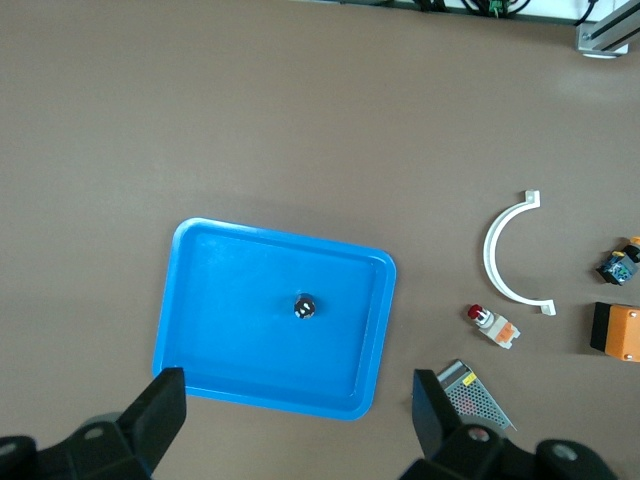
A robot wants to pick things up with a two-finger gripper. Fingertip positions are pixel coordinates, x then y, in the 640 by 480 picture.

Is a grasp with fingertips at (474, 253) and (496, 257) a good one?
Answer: Yes

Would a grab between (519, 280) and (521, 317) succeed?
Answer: Yes

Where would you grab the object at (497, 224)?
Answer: [[475, 263], [496, 260]]

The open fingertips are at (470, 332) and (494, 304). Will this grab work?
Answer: Yes

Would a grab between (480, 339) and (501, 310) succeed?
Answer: Yes

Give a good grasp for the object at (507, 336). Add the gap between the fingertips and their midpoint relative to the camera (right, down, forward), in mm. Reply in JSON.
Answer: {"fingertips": [[478, 338], [499, 309]], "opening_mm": 58, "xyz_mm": [263, 126, 612]}

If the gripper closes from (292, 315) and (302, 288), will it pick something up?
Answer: Yes

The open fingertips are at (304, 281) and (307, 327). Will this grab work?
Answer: Yes

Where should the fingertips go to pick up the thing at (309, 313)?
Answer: [[288, 304], [320, 304]]

